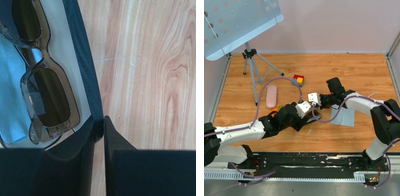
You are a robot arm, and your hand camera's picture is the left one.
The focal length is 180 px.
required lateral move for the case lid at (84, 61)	left
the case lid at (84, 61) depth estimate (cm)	14
